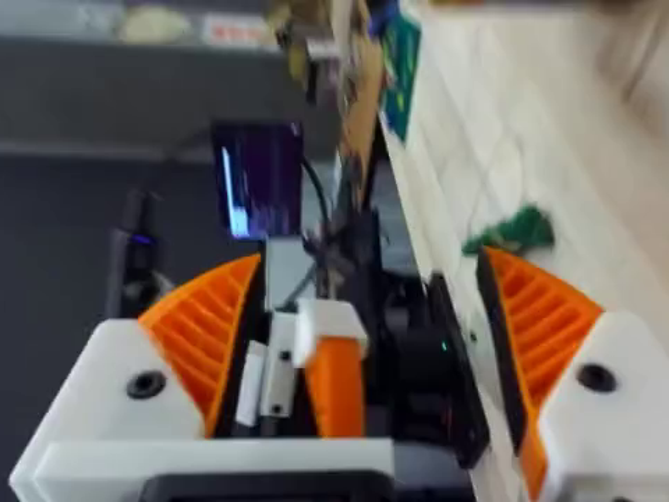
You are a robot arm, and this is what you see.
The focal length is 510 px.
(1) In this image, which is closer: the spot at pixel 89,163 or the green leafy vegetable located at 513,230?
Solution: green leafy vegetable located at 513,230
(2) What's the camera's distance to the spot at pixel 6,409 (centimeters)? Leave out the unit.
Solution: 222.3
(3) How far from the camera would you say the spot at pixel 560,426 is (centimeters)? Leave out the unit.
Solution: 12.5
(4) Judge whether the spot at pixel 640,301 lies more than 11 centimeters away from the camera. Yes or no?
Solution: Yes.
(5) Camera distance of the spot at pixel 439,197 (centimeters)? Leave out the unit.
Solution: 63.0
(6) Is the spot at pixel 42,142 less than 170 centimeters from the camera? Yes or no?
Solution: No.
